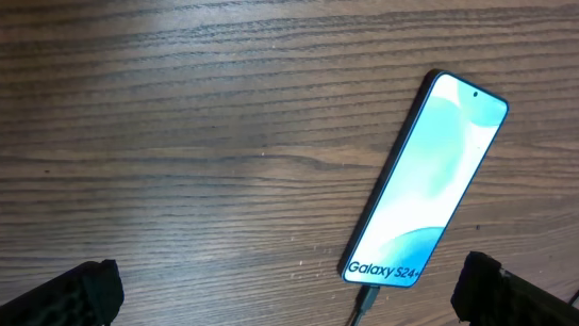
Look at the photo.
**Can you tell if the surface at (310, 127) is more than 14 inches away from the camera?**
No

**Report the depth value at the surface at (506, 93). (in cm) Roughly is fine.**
Roughly 25 centimeters.

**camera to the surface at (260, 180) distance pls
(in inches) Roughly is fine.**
It's roughly 8 inches from the lens.

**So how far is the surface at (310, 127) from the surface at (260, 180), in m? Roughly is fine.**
It's about 0.04 meters.

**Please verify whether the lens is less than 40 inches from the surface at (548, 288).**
Yes

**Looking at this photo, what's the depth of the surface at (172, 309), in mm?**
Roughly 214 millimeters from the viewpoint.

